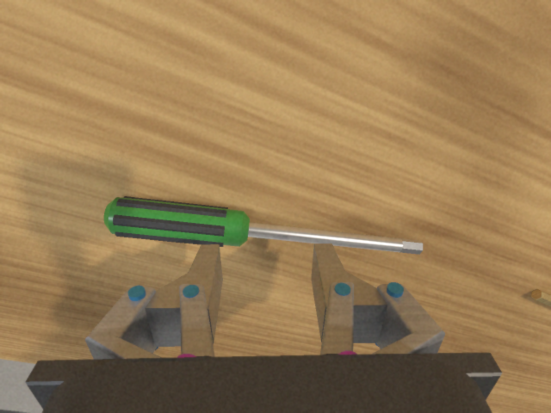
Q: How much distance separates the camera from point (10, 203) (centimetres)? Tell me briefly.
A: Roughly 15.8 centimetres.
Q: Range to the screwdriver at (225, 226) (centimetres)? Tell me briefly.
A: That's 14.6 centimetres.
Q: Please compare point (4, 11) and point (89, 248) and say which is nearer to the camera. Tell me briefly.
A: I'd say point (4, 11).
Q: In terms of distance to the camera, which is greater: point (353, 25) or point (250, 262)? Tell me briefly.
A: Looks like point (250, 262).
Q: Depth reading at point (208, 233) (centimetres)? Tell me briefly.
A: I'd estimate 14.5 centimetres.
